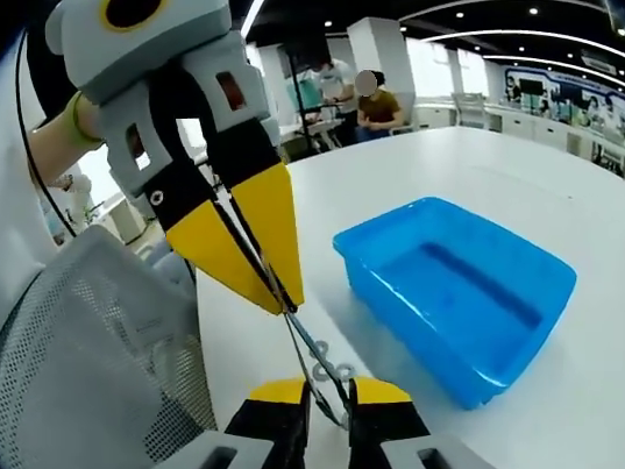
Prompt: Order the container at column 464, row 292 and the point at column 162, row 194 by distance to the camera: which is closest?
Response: point at column 162, row 194

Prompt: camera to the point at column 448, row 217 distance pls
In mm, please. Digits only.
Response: 209

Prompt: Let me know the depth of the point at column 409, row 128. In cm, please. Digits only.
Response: 199.4

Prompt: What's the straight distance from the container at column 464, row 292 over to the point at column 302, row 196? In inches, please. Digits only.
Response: 13.5

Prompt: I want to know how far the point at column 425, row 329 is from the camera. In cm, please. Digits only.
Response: 11.7

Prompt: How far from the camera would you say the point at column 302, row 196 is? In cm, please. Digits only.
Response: 46.0

